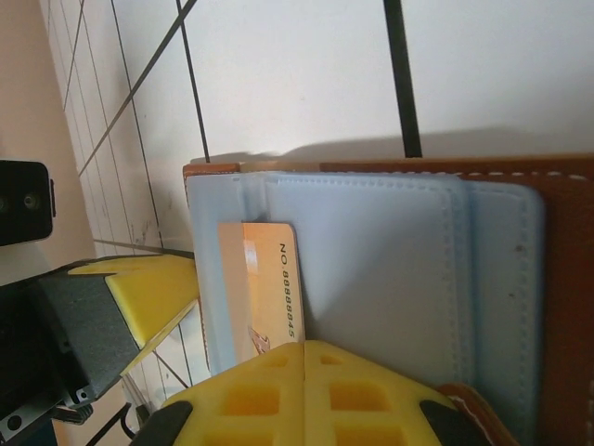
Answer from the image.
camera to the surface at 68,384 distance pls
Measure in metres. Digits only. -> 0.170
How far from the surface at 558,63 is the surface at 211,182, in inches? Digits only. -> 4.2
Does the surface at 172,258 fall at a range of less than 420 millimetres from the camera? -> Yes.
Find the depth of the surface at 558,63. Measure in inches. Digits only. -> 2.0
